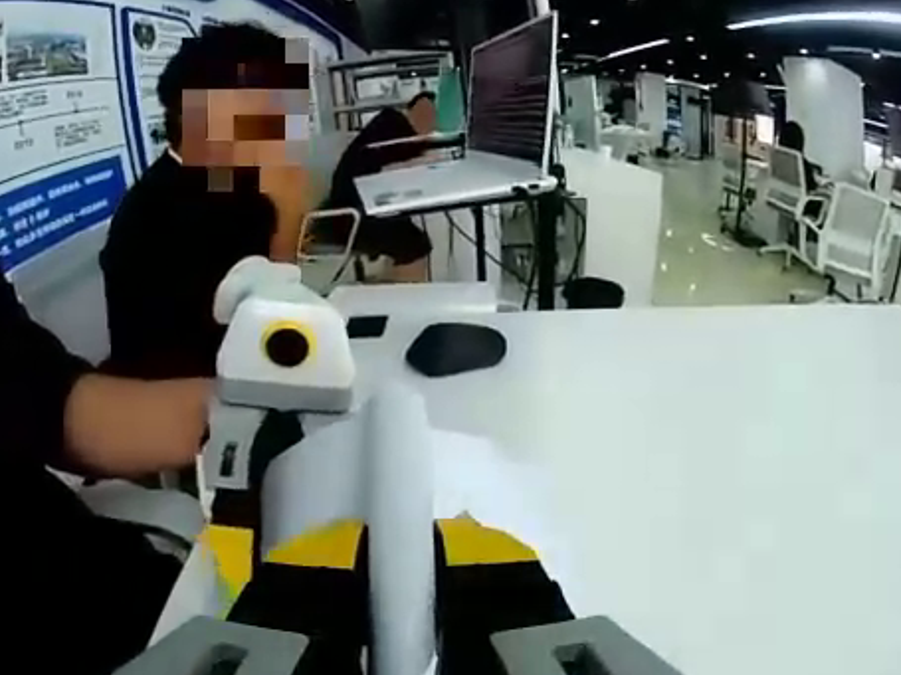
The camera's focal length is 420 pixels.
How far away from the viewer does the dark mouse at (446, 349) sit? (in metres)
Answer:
0.422 metres
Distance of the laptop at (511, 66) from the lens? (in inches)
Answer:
21.7 inches
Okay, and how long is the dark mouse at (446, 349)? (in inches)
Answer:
3.9 inches
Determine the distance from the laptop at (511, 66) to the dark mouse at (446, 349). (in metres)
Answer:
0.482 metres
